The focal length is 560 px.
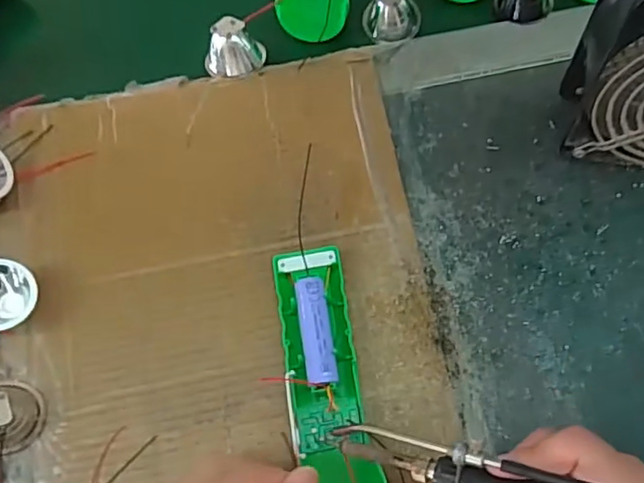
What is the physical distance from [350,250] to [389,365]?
0.08 meters

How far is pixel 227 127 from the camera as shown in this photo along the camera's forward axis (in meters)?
0.41

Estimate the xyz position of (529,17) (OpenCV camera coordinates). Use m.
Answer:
(0.151, -0.159, 0.414)

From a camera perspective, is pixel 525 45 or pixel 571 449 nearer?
pixel 571 449

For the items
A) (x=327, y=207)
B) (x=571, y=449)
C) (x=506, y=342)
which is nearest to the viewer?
(x=571, y=449)

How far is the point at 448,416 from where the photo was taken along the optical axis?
327 mm

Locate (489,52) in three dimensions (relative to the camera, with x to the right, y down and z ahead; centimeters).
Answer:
(12.0, -13.0, 40.3)

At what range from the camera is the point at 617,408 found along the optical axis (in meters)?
0.32

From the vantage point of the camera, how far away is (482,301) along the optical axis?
355 mm

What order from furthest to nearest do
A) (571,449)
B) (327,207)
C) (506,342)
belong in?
1. (327,207)
2. (506,342)
3. (571,449)

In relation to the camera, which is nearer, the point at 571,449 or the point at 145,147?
the point at 571,449

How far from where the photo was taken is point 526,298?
35.2 cm

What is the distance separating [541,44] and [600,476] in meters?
0.30

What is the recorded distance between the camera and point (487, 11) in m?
0.43

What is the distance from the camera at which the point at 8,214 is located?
39.9 cm

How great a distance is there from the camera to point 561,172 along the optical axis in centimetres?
37.5

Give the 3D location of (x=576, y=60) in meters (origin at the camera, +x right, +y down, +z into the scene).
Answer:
(0.159, -0.111, 0.349)

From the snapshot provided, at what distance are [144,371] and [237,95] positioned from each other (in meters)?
0.19

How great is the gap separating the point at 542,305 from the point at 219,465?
21.9cm

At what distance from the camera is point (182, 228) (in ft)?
1.29

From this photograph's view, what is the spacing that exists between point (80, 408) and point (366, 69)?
0.29m

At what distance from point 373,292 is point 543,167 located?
147 mm
